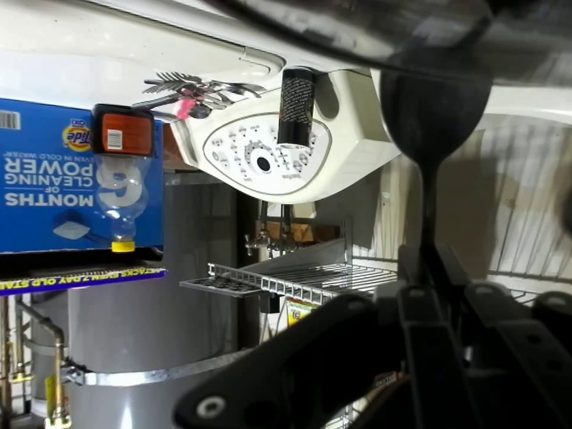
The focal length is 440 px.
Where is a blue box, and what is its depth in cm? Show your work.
Position in the image: (35, 213)
Edges: (38, 104), (38, 251)
Apparent size = 251 - 104 = 147 px
True size ≈ 24.2 cm
Depth = focal length * true size / apparent size = 440 * 24.2 / 147 = 72.4 cm
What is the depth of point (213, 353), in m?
1.331
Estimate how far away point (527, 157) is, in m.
0.730
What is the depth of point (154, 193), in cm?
83.3
